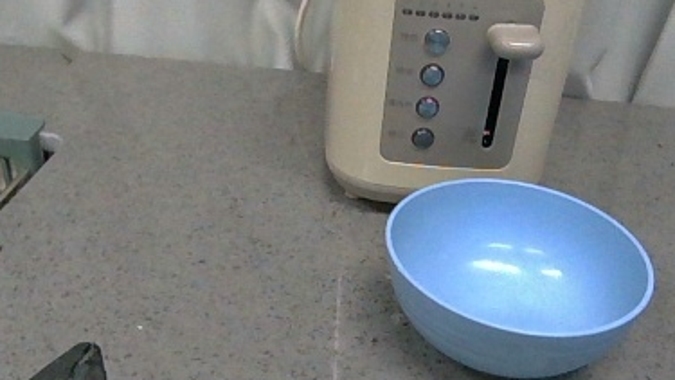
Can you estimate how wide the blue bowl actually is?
12.9cm
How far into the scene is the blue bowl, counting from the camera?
42.3cm
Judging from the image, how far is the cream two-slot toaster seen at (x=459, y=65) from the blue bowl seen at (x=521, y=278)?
13.0cm
